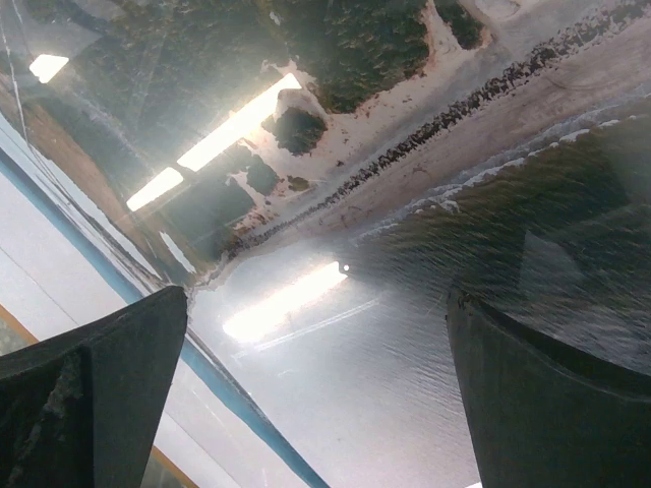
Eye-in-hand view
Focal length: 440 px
In terms of depth, which comes first from the camera: the spot at pixel [584, 297] or the spot at pixel [361, 435]? Answer: The spot at pixel [584, 297].
Checking: how far is the spot at pixel [318, 468] from my camera right now (cm)? Answer: Approx. 20.1 cm.
Seen from the camera, which is farther off, the spot at pixel [73, 415] or the spot at pixel [204, 453]? Answer: The spot at pixel [204, 453].
Let me check the distance from the spot at pixel [318, 468] to the spot at pixel [73, 415]. In cm, please. Answer: Approx. 14.3 cm.
Work out how far the spot at pixel [289, 416] is from the camera's viewpoint. In cm, please. Answer: Approx. 19.2 cm.
Judging from the image, how far is the spot at pixel [289, 416] from the spot at pixel [361, 435] (cm)? Answer: Approx. 3.2 cm.
Range to the spot at pixel [464, 208] (cm)? Answer: Approx. 14.1 cm.
